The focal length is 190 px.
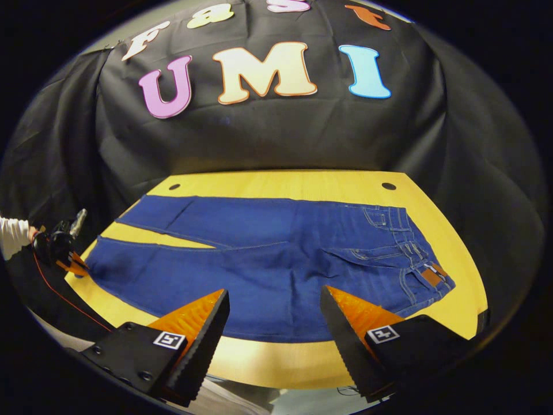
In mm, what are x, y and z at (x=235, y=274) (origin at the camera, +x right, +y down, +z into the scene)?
(-79, 147, 329)

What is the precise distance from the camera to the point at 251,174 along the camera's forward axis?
736 mm

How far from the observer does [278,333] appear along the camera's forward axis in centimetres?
22.2

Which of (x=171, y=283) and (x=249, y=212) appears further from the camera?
(x=249, y=212)

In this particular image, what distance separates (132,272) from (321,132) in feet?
2.506

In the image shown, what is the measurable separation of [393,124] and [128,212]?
1.106 meters

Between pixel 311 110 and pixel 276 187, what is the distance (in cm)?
34.2

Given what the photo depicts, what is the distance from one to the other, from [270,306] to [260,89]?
0.718 meters

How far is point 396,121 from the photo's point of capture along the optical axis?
52.3cm

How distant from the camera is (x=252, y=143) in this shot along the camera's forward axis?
674 mm

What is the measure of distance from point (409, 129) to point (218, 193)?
795 millimetres

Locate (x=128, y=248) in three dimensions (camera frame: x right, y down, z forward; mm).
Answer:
(-419, 130, 389)

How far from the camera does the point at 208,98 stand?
56.2 cm

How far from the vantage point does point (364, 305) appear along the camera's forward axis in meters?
0.102

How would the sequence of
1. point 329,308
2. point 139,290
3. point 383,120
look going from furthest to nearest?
point 383,120 → point 139,290 → point 329,308

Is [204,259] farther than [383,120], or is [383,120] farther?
[383,120]

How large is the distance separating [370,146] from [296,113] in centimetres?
31.2

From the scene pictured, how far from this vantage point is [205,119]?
62.0 cm

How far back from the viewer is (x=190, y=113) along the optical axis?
600 mm

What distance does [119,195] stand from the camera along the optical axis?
0.855 meters

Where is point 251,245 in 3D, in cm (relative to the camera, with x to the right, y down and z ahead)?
(-5.4, 9.3, 39.3)

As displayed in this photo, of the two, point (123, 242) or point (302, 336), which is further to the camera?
point (123, 242)

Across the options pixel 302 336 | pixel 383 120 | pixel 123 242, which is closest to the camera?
pixel 302 336
